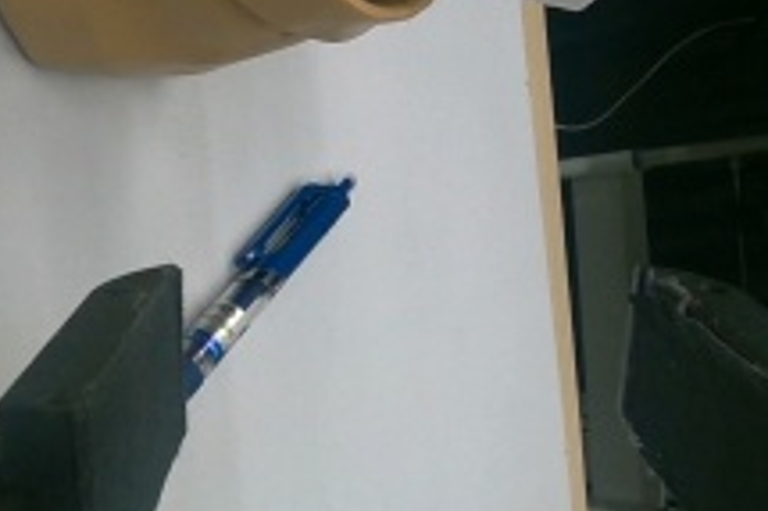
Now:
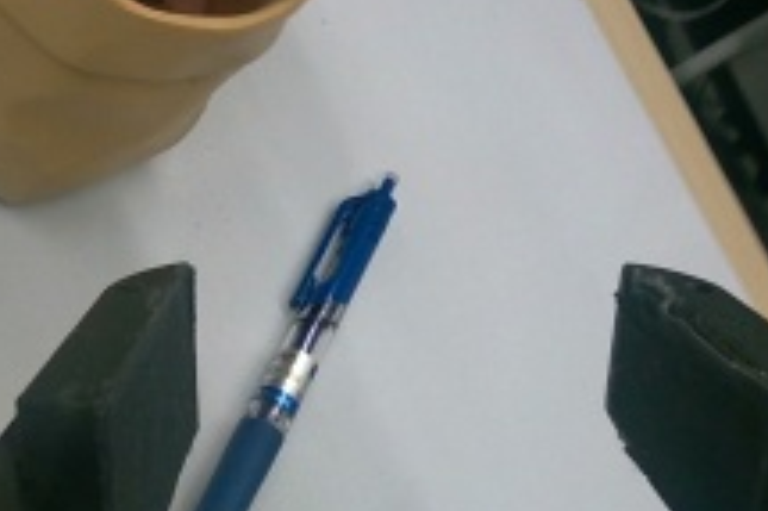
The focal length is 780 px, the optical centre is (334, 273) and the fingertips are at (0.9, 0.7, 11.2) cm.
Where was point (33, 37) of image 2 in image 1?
out of view
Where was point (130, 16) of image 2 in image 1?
out of view
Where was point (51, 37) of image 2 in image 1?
out of view
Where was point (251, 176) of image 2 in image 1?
[241, 129]
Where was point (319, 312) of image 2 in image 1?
[262, 278]
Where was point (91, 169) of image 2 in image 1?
[134, 66]
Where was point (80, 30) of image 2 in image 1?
out of view
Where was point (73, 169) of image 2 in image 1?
[121, 60]
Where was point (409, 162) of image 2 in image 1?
[362, 172]
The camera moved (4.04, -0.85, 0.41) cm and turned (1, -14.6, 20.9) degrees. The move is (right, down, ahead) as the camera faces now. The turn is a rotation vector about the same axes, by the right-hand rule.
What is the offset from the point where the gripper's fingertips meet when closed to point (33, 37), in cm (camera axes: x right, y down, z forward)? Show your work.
Match in image 1: out of view, so can't triangulate
Depth by eye ≈ 12.8 cm
Right of the camera = (x − centre x) × depth ÷ focal length = (33 − 334) × 12.8 ÷ 780 = -4.9 cm
Down from the camera = (y − centre y) × depth ÷ focal length = (37 − 273) × 12.8 ÷ 780 = -3.9 cm
Offset = (right, down, depth) − fingertips = (-4.9, -3.9, 12.8) − (0.9, 0.7, 11.2) = (-5.8, -4.6, 1.6) cm
Is that point where the fingertips would close? no
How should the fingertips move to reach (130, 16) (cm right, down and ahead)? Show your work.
Match in image 1: out of view, so can't triangulate
Depth by eye ≈ 12.1 cm
Right of the camera = (x − centre x) × depth ÷ focal length = (130 − 334) × 12.1 ÷ 780 = -3.2 cm
Down from the camera = (y − centre y) × depth ÷ focal length = (16 − 273) × 12.1 ÷ 780 = -4.0 cm
Offset = (right, down, depth) − fingertips = (-3.2, -4.0, 12.1) − (0.9, 0.7, 11.2) = (-4.1, -4.7, 0.9) cm
Is that point where the fingertips would close? no
